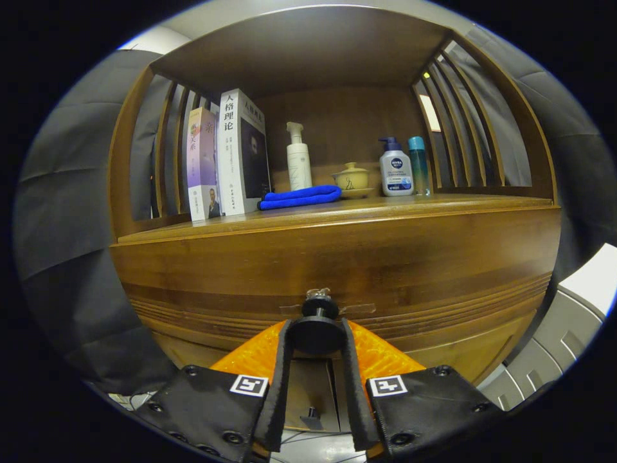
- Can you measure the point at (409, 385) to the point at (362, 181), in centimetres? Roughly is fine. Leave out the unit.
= 39
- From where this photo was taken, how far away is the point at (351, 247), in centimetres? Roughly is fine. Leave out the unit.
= 14
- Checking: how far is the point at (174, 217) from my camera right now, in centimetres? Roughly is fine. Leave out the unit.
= 32
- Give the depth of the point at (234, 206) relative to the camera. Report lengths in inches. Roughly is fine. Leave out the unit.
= 12
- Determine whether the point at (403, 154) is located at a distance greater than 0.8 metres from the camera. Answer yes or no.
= No
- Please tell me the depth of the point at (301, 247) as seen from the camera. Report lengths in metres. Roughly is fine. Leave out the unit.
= 0.15
